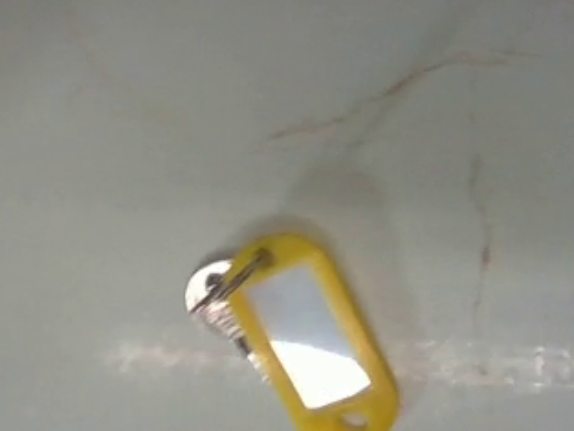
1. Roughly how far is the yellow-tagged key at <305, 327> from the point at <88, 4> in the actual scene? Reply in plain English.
Taking depth into account, the yellow-tagged key at <305, 327> and the point at <88, 4> are 2.9 in apart.
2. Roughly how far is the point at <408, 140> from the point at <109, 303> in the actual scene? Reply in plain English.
Taking depth into account, the point at <408, 140> and the point at <109, 303> are 2.8 in apart.
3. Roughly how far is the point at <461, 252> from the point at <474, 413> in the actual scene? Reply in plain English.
Taking depth into account, the point at <461, 252> and the point at <474, 413> are 1.3 in apart.
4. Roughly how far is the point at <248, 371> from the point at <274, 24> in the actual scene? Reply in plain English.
Taking depth into account, the point at <248, 371> and the point at <274, 24> are 2.7 in apart.
